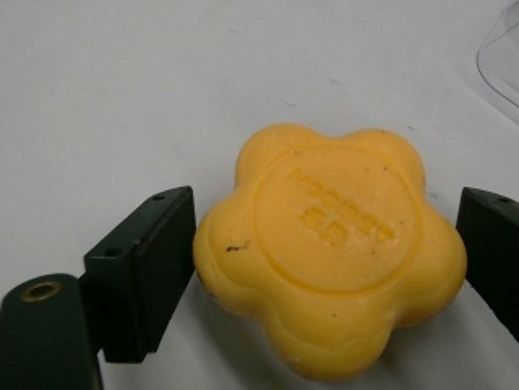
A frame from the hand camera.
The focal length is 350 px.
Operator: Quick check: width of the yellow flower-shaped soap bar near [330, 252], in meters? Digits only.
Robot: 0.058
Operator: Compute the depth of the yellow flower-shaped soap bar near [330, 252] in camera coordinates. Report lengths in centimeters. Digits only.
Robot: 7.5
